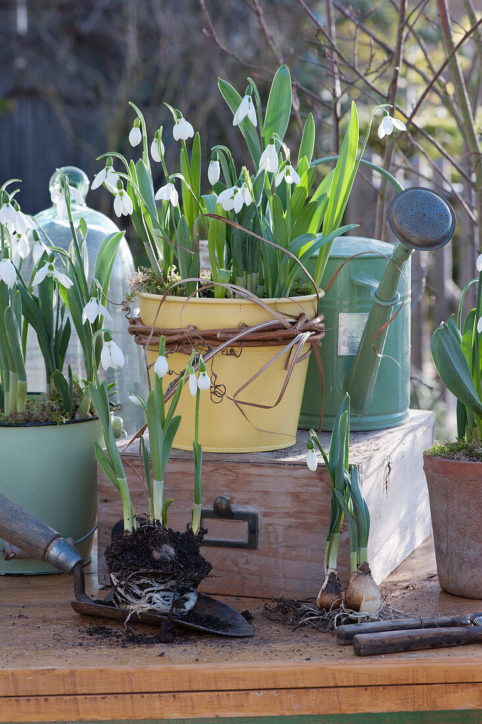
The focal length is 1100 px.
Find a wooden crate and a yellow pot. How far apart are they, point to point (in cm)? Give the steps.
Wooden crate: pixel (289, 509), depth ≈ 98.1 cm
Yellow pot: pixel (234, 375), depth ≈ 98.2 cm
Gap in the image plane ≈ 12.9 cm
Depth gap = 98.2 - 98.1 = 0.1 cm
Distance = √(gap in the image plane² + depth gap²) = √(12.9² + 0.1²) = 12.9 cm
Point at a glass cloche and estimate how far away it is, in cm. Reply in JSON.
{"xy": [115, 294], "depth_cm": 121.1}
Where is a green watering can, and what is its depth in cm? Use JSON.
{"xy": [371, 316], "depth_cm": 101.8}
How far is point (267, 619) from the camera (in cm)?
94.8
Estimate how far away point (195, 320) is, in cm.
97.2
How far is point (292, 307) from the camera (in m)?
0.99
